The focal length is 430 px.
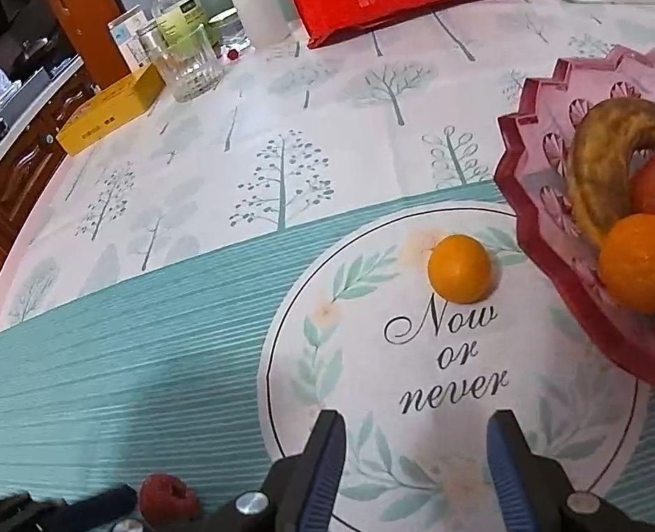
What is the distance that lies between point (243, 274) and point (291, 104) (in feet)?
0.70

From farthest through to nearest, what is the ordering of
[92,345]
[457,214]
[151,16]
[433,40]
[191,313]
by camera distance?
[151,16] → [433,40] → [92,345] → [191,313] → [457,214]

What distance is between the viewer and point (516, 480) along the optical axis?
3.02 inches

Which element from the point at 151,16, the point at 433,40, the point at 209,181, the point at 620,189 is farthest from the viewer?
the point at 151,16

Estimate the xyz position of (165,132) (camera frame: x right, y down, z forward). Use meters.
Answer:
(-0.207, -0.166, 0.492)

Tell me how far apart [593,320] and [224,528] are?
0.12 meters

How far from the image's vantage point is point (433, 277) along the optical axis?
0.21 metres

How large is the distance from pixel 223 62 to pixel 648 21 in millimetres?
591

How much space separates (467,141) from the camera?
292 mm

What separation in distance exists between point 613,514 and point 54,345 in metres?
0.40

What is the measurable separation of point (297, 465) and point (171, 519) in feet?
0.42

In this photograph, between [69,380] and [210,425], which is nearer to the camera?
[210,425]

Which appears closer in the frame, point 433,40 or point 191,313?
point 191,313

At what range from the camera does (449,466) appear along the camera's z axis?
16.6 cm

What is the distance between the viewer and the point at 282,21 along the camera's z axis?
0.56 m

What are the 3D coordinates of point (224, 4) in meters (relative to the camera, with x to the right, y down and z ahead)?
(-0.184, -0.414, 0.580)

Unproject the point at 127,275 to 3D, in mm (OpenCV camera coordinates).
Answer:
(-170, 4, 336)

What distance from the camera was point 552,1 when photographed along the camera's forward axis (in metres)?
0.43

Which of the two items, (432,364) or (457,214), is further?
(457,214)

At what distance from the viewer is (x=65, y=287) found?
371 mm

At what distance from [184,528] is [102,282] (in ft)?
1.06

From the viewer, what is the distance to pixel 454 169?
27.8cm

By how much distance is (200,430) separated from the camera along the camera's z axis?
0.728ft
